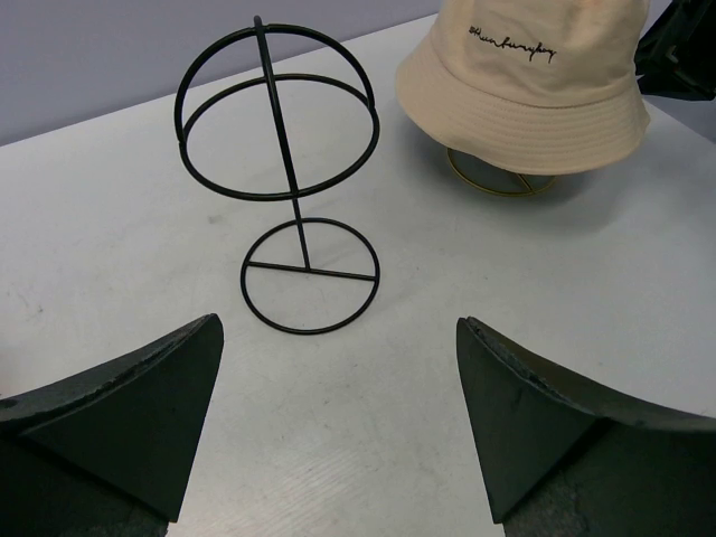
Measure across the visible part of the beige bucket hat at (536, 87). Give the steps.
Actual size ≈ 23.0 cm
Opposite edges: (396, 87), (637, 87)
Size in the image = 637 − 396 = 241 px
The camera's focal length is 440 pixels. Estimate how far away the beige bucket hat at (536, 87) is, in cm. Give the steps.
Depth = focal length × actual size / size in the image = 440 × 23.0 / 241 = 42.0 cm
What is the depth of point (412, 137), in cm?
58.0
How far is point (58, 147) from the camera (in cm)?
56.5
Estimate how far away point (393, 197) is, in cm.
51.9
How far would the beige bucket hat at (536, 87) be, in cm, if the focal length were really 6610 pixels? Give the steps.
Depth = focal length × actual size / size in the image = 6610 × 23.0 / 241 = 630.8 cm
